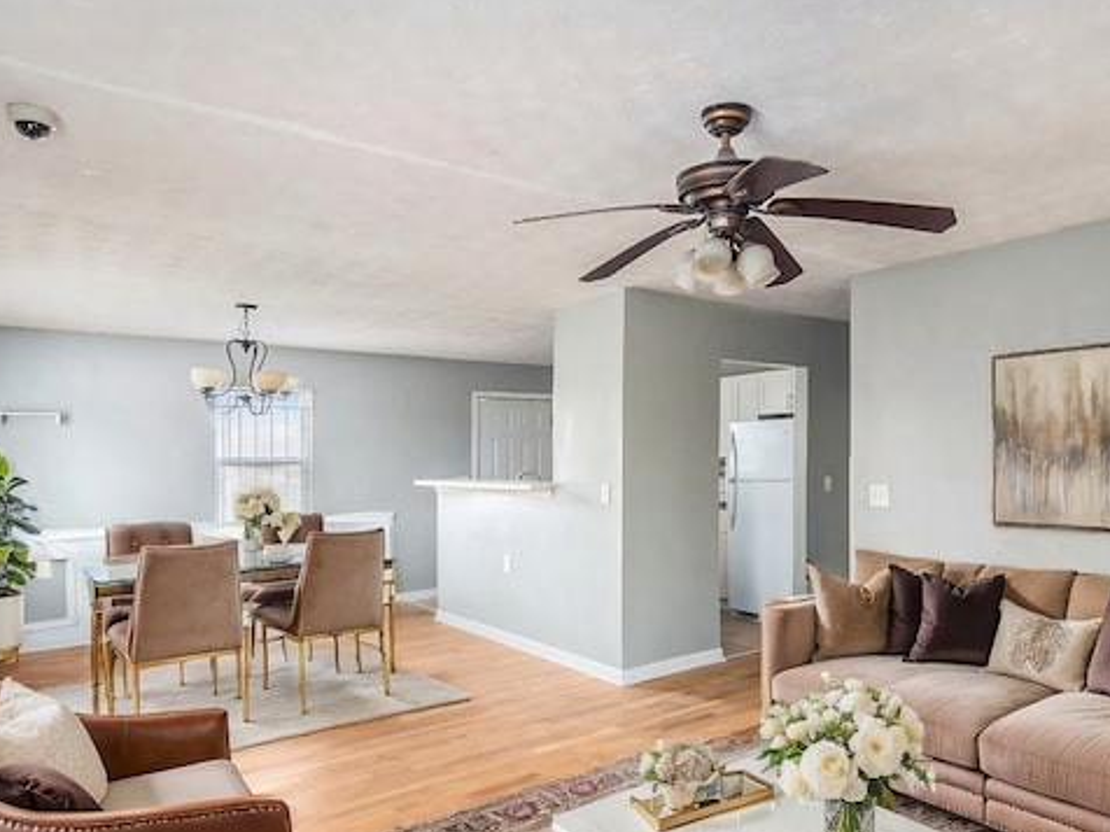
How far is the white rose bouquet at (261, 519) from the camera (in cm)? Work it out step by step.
Edges: (259, 487), (259, 545)
Physical size ≈ 35.3 cm
Apparent size = 545 − 487 = 58 px
Focal length ≈ 820 px
Depth = focal length × physical size / apparent size = 820 × 35.3 / 58 = 499.1 cm
